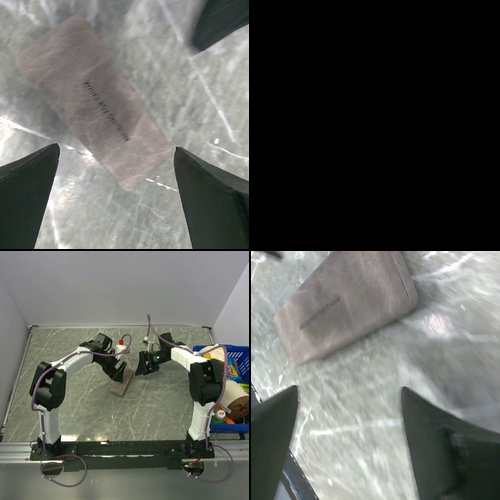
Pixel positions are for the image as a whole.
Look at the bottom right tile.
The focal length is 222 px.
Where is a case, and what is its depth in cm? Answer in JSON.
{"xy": [347, 304], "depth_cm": 17.0}
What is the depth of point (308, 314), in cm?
20.6
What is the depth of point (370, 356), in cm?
21.3
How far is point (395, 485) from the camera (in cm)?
23.7
